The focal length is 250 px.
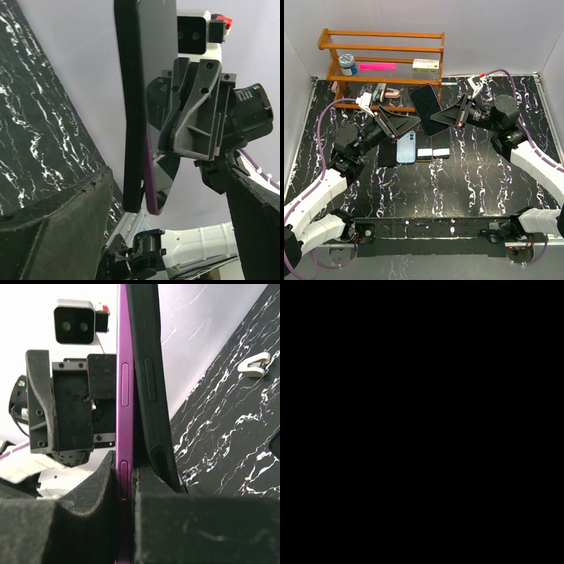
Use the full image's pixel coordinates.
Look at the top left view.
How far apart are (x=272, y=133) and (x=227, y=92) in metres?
0.510

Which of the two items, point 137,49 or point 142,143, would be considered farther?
point 142,143

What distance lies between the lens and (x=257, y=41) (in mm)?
633

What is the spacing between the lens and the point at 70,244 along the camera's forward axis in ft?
0.299

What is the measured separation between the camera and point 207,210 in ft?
2.657

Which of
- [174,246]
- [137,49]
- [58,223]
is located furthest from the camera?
[174,246]

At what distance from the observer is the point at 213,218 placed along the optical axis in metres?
0.813

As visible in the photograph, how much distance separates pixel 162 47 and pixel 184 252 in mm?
461

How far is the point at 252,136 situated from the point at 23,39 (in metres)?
0.634

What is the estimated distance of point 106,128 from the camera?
81.2 centimetres

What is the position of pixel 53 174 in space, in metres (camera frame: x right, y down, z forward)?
(-0.185, 0.075, 0.570)

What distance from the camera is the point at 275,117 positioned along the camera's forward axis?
0.666 meters

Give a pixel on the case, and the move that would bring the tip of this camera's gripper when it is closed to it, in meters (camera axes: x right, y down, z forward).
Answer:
(131, 105), offset (-0.021, -0.037, -0.018)

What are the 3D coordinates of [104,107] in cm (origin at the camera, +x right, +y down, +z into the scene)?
(-10.5, -10.1, 79.8)

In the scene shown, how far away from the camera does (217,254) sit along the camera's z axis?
19.88 inches

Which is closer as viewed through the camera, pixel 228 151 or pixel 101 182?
pixel 101 182

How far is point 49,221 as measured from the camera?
7.7 cm

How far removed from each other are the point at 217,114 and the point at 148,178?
124mm
